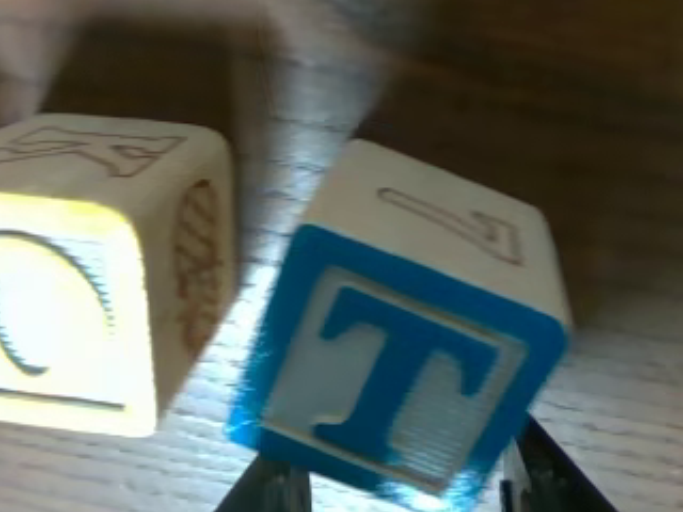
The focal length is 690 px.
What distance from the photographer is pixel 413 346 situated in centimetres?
7.1

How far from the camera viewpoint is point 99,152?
84mm

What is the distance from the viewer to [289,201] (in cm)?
10.0

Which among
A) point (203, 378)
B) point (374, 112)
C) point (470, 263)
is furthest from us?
point (203, 378)

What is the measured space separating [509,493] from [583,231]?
1.44 inches

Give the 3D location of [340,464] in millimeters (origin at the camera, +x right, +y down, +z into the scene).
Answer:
(0, 23, 77)

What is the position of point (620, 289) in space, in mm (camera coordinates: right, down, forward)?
(40, 5, 97)

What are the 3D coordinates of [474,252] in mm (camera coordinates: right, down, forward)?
(15, 0, 75)

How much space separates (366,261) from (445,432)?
21 mm

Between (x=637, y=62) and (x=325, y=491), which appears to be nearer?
(x=637, y=62)

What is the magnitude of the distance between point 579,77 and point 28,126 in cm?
7.3

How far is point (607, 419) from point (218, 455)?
0.065 meters

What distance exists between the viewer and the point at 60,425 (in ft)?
0.276

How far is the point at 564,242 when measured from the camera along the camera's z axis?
0.095 metres

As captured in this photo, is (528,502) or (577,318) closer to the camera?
(528,502)

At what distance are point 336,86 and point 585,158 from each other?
0.035 meters

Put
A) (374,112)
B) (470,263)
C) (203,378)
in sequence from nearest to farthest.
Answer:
(470,263), (374,112), (203,378)

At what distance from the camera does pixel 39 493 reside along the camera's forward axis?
135mm

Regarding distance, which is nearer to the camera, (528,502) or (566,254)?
(528,502)

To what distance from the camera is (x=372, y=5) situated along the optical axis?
8.7cm

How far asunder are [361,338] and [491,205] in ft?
0.094

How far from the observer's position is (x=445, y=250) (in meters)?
0.073

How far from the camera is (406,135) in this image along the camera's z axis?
0.093 meters
